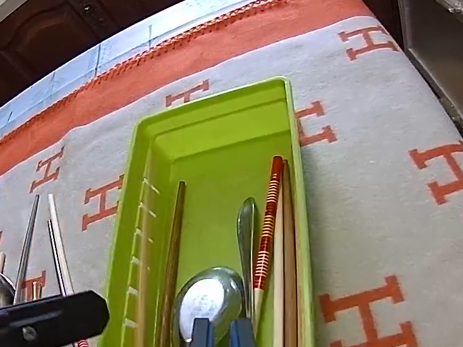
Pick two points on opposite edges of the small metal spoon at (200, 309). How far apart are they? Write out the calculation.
Actual size ≈ 4.6 cm
Opposite edges: (173, 321), (244, 290)
Size in pixels = √((244 − 173)² + (321 − 290)²) = 77 px
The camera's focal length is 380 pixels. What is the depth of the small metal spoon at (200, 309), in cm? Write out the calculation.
Distance from the camera = focal length × actual size / size in pixels = 380 × 4.6 / 77 = 22.7 cm
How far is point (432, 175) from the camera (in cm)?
21.2
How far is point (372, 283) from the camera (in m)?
0.200
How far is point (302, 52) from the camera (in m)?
0.311
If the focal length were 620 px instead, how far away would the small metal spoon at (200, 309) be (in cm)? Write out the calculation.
Distance from the camera = focal length × actual size / size in pixels = 620 × 4.6 / 77 = 37.0 cm
